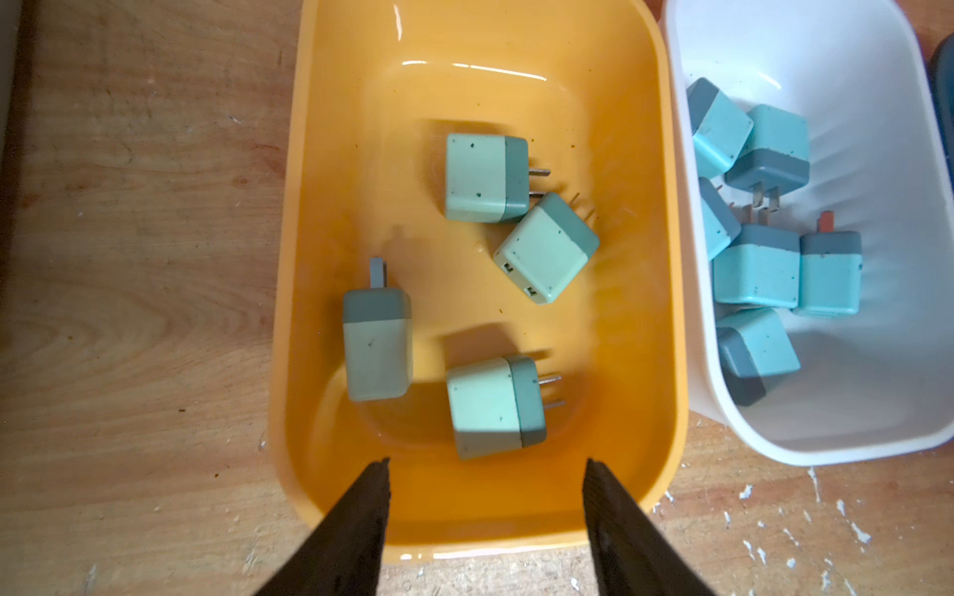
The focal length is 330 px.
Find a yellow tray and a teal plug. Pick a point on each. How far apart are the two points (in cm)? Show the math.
Yellow tray: at (544, 71), depth ≈ 21.3 cm
Teal plug: at (379, 369), depth ≈ 14.8 cm
Gap in the image plane ≈ 18.4 cm
Depth gap = 21.3 - 14.8 = 6.5 cm
Straight-line distance = √(gap in the image plane² + depth gap²) = √(18.4² + 6.5²) = 19.5 cm
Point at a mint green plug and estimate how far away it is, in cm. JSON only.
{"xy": [498, 418], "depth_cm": 16.4}
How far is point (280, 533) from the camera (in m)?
0.169
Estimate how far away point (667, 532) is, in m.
0.201
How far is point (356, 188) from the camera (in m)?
0.186
